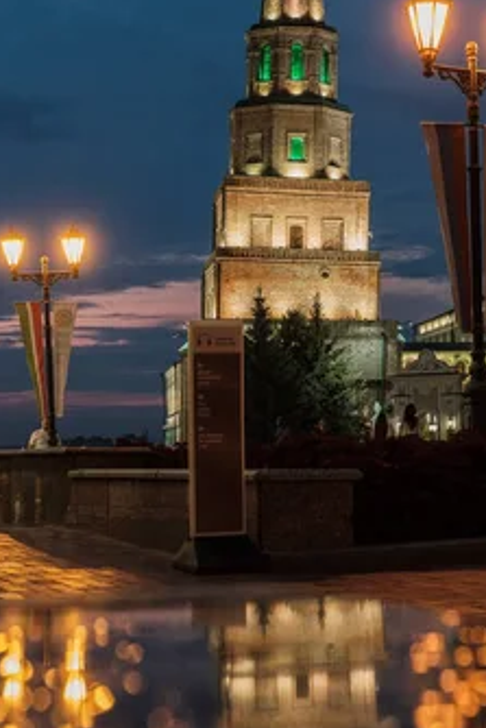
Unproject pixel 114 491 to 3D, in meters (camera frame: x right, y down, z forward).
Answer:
(-1.64, 1.63, 18.84)

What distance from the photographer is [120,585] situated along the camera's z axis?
13.6 metres

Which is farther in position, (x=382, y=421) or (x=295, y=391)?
(x=295, y=391)

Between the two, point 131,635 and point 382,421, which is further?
point 382,421

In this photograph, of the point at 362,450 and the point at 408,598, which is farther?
the point at 362,450

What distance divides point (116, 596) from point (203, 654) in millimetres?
3797

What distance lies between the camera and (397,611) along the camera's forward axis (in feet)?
36.6

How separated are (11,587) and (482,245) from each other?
21.4ft

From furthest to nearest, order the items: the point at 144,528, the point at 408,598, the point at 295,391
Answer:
1. the point at 295,391
2. the point at 144,528
3. the point at 408,598

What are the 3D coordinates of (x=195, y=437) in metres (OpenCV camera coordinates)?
(-0.46, 0.70, 14.06)

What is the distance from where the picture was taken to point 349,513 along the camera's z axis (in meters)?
15.2

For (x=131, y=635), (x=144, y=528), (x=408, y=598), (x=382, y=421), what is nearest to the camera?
(x=131, y=635)

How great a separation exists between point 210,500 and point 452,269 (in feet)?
13.8

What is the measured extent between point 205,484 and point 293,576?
3.99 ft

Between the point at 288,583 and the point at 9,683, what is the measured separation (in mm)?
5893

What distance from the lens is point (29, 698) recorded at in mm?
7399

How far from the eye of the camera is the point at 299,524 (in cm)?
1497

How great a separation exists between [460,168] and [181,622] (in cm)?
767

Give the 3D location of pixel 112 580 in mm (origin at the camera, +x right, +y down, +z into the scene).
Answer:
(-1244, 2065, 14055)

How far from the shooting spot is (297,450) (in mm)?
16785

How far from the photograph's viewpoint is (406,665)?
8.39 m

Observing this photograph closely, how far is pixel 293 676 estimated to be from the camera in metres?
8.09

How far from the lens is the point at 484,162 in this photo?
16.6 metres
